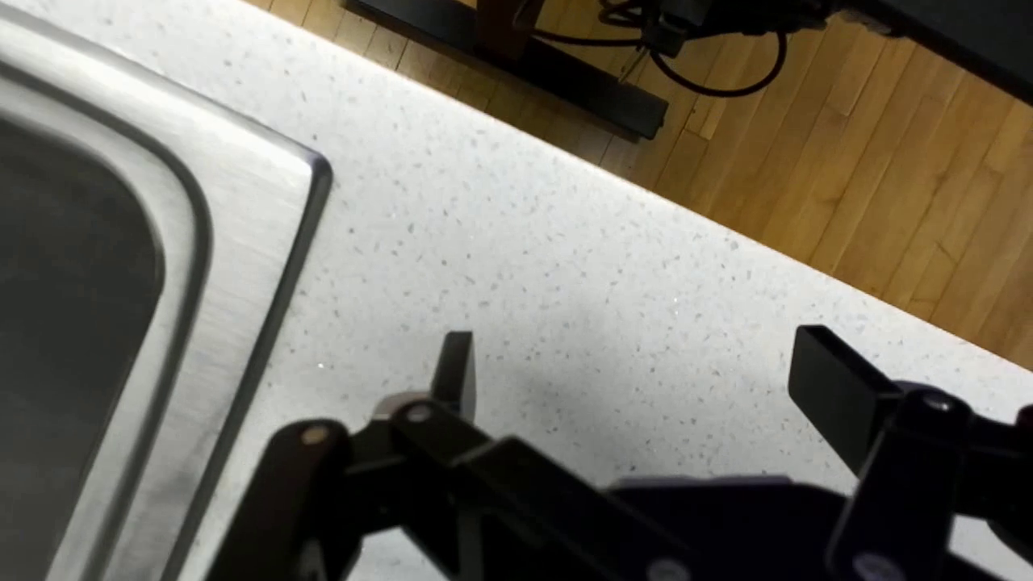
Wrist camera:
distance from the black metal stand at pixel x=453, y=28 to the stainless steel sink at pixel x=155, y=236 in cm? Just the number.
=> 86.1
